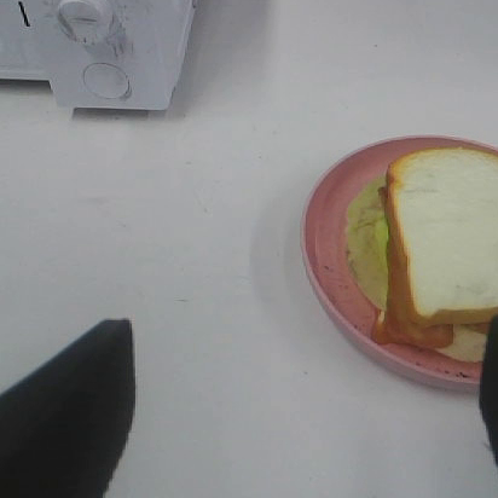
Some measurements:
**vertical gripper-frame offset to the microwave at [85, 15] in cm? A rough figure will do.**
up by 4

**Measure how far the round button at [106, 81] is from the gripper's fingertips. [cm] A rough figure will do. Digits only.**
43

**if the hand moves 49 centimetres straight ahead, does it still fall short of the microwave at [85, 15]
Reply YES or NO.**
NO

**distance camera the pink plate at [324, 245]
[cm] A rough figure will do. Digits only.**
43

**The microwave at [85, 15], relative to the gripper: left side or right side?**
left

